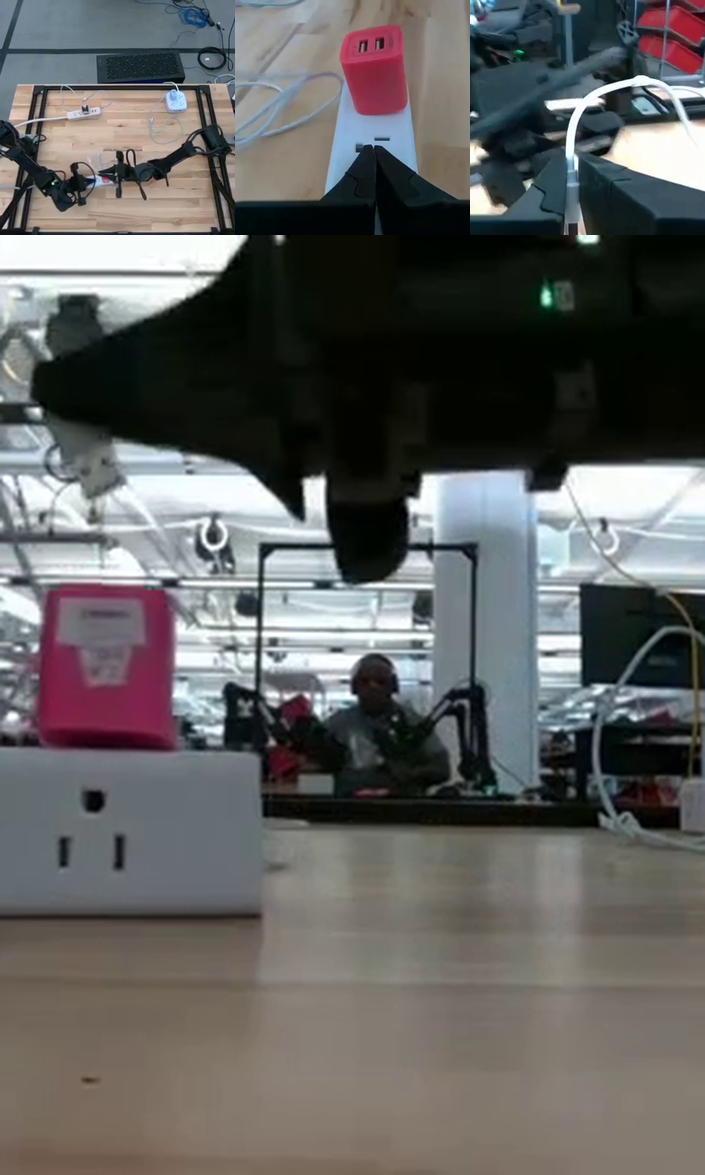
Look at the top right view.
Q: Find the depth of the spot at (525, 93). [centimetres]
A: 17.9cm.
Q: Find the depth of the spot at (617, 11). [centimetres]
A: 42.7cm.
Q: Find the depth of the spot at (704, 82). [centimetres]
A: 301.7cm.
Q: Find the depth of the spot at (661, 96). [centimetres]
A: 57.8cm.
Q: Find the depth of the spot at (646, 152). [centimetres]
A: 39.7cm.
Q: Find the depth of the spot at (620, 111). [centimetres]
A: 47.5cm.
